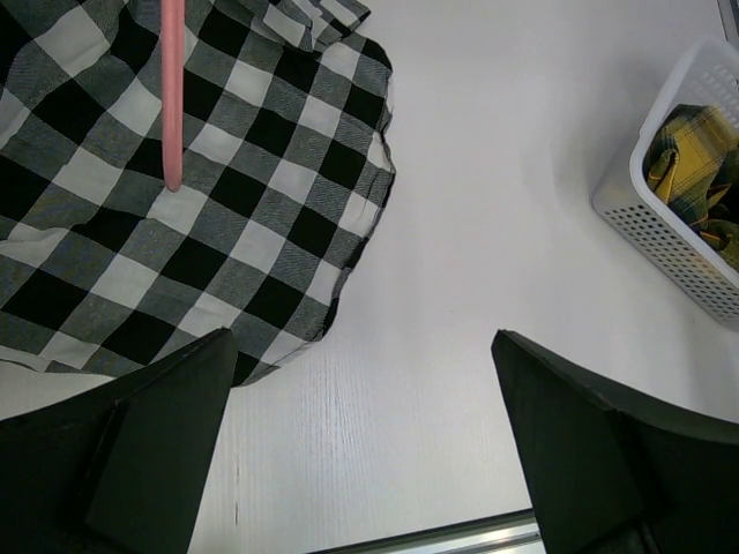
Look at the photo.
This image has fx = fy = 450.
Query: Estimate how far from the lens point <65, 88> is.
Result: 343 millimeters.
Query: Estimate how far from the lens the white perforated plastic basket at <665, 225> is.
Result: 478 millimeters.
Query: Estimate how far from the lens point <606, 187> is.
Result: 529 millimeters.
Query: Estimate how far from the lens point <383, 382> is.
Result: 447 millimeters.
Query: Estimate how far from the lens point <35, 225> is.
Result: 350 millimeters.
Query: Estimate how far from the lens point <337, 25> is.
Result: 487 millimeters.
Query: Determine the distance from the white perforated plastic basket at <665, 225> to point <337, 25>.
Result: 415 millimeters.
